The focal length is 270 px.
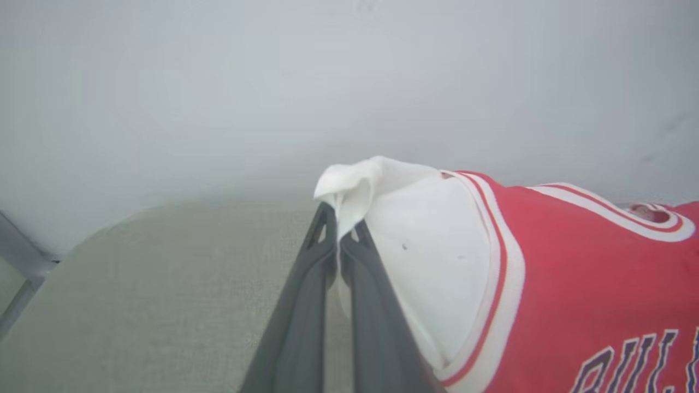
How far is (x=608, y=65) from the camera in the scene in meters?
0.417

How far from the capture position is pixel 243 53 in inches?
15.34

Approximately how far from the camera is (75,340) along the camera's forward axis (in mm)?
226

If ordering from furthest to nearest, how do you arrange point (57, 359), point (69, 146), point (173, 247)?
point (69, 146) > point (173, 247) > point (57, 359)

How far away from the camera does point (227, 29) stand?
0.368 metres

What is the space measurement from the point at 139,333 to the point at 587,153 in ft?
2.574

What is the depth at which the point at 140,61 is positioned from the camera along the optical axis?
38.9cm

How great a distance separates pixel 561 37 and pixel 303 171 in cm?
48.3

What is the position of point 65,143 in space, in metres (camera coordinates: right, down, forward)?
(-0.529, -0.085, 0.479)

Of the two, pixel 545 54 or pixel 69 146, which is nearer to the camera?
pixel 545 54

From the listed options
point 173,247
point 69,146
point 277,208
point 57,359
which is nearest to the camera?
point 57,359

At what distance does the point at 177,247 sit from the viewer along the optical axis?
0.303 m

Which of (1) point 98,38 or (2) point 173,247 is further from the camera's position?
(1) point 98,38

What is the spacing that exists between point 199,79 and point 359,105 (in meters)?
0.256

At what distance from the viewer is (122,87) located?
0.414 m

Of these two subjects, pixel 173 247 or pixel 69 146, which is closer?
pixel 173 247

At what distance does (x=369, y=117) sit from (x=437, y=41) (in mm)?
154

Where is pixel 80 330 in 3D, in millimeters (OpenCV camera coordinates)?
(-247, 132, 233)

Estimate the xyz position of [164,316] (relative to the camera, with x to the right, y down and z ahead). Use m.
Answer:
(-0.172, 0.121, 0.247)

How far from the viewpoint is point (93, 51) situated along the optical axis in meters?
0.374

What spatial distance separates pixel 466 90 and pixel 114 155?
65.4cm

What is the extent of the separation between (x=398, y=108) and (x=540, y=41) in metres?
0.234

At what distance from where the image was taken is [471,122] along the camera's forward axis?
0.482m
